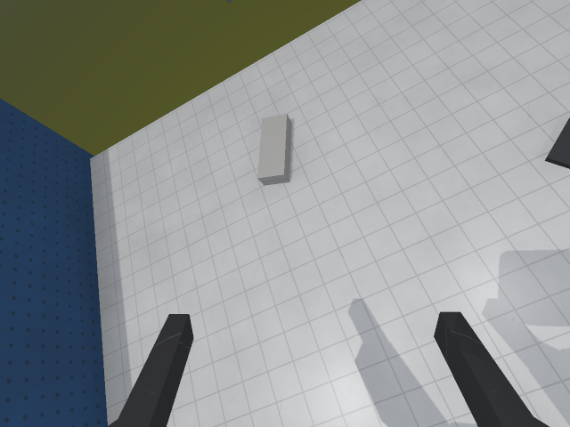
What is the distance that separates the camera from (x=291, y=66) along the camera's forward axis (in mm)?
450

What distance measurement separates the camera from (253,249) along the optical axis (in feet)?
1.21

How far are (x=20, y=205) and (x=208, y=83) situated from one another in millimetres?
1633

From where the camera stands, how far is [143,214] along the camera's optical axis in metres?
0.44

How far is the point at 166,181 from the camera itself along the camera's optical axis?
452 mm

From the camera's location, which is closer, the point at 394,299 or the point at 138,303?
the point at 394,299

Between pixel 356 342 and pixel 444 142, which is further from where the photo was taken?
pixel 444 142

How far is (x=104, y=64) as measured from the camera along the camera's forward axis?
2.29 m

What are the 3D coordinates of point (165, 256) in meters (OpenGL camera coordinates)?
(-0.142, -0.051, -0.408)

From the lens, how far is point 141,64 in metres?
2.14

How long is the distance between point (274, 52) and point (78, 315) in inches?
15.97

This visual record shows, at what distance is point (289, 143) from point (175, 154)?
16.8cm

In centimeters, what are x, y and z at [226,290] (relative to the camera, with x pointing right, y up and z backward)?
(-6.2, -8.1, -36.3)

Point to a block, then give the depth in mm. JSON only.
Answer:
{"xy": [275, 150], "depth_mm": 385}

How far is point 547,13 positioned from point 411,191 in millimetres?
235

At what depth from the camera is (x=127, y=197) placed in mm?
466

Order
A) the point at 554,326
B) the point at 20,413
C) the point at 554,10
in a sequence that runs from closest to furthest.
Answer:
the point at 554,326 → the point at 20,413 → the point at 554,10

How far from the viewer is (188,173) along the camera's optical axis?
0.44 metres
